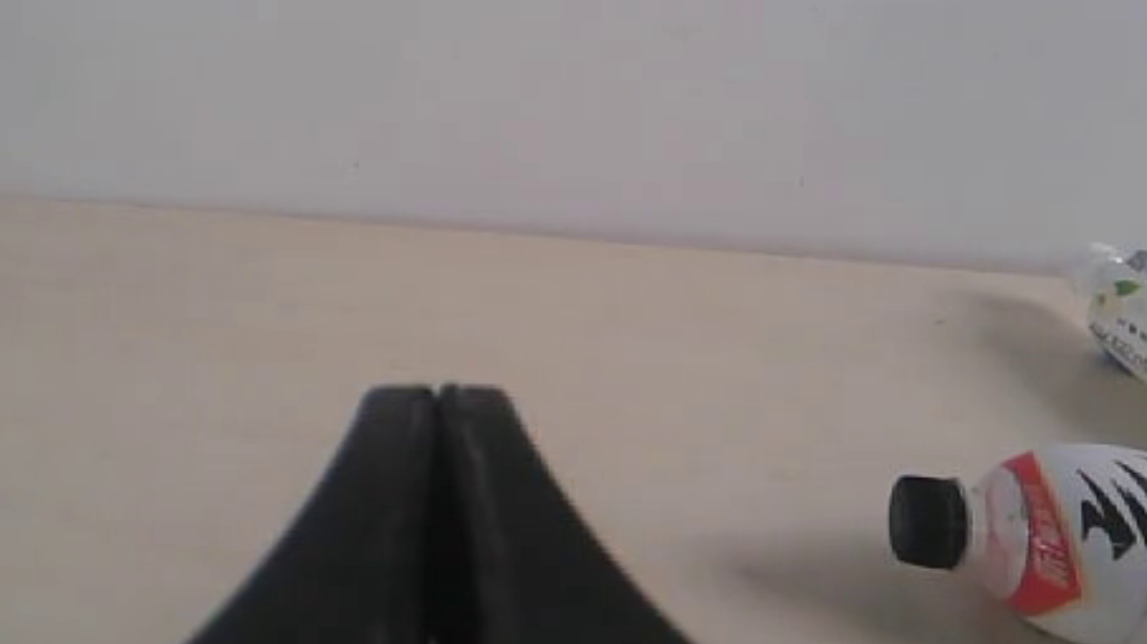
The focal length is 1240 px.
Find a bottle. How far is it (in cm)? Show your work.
Position in the image: (1110, 544)
Endpoints: (1068, 445), (1068, 637)
Size in the image = 637 − 445 = 192 px
Physical size ≈ 6.1 cm
Depth = focal length × physical size / size in the image = 1240 × 6.1 / 192 = 39.4 cm
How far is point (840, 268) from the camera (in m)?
0.71
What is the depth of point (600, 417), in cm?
55.1
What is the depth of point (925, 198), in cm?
71.3
